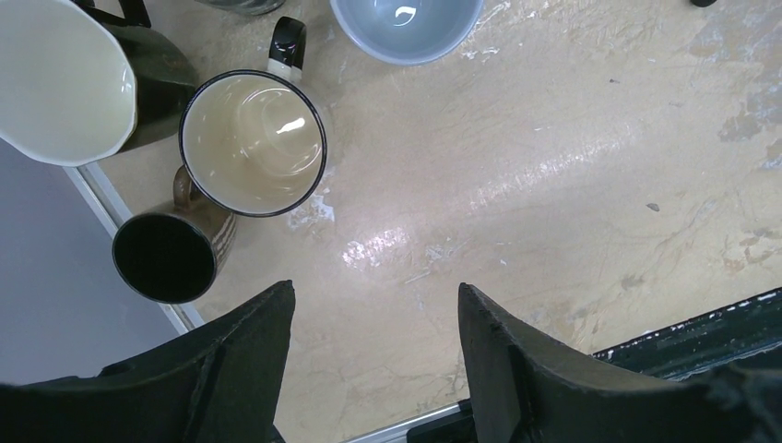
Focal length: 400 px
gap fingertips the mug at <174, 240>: 190 mm
